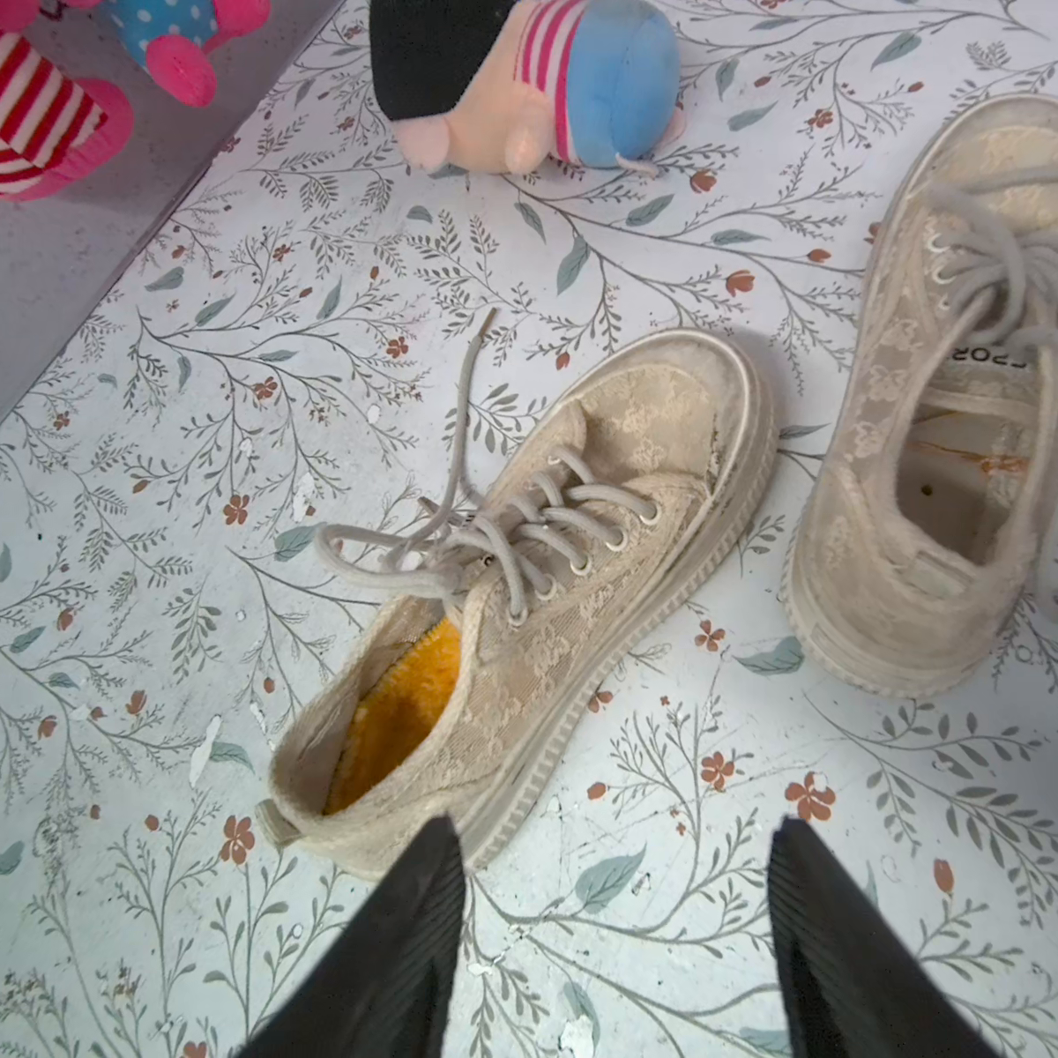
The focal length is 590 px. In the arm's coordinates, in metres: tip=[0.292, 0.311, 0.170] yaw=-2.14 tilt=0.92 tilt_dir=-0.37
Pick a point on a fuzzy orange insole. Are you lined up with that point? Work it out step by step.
Fuzzy orange insole: at (402, 707)
Where the gripper would land, going straight down: (716, 828)
Offset right in the image ≈ -0.110 m
Offset up in the image ≈ 0.038 m
Image right, in the arm's axes = (cos(yaw), sin(yaw)) = (cos(-2.14), sin(-2.14)) = (-0.539, -0.842)
Image up, in the arm's axes = (-sin(yaw), cos(yaw)) = (0.842, -0.539)
Move = offset right × image right + offset up × image up = -0.110 × (-0.539, -0.842) + 0.038 × (0.842, -0.539) = (0.091, 0.072) m
Goal = tip + move = (0.292, 0.311) + (0.091, 0.072) = (0.383, 0.383) m
Length of the move = √(0.091² + 0.072²) = 0.116 m
Lined up (within 0.02 m)? 0.116 ≥ 0.02, so no
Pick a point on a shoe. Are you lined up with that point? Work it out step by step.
Shoe: at (972, 416)
Where the gripper would land, going straight down: (716, 828)
Offset right in the image ≈ 0.107 m
Offset up in the image ≈ 0.133 m
Image right, in the arm's axes = (cos(yaw), sin(yaw)) = (cos(-2.14), sin(-2.14)) = (-0.539, -0.842)
Image up, in the arm's axes = (-sin(yaw), cos(yaw)) = (0.842, -0.539)
Move = offset right × image right + offset up × image up = 0.107 × (-0.539, -0.842) + 0.133 × (0.842, -0.539) = (0.054, -0.162) m
Goal = tip + move = (0.292, 0.311) + (0.054, -0.162) = (0.346, 0.149) m
Length of the move = √(0.054² + (-0.162)²) = 0.171 m
Lined up (within 0.02 m)? 0.171 ≥ 0.02, so no
